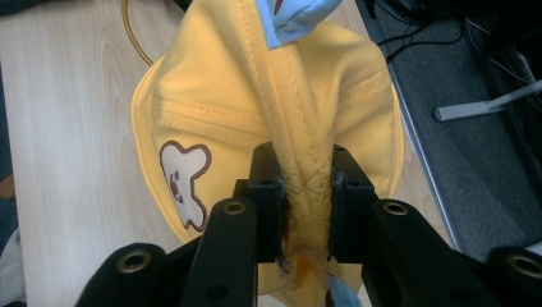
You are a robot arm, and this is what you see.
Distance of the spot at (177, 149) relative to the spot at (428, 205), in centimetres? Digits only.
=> 50.5
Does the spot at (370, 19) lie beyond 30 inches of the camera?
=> Yes.
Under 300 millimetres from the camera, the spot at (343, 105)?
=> Yes.
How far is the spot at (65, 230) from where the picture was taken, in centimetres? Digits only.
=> 33.3
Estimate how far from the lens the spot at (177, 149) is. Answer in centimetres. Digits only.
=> 12.8
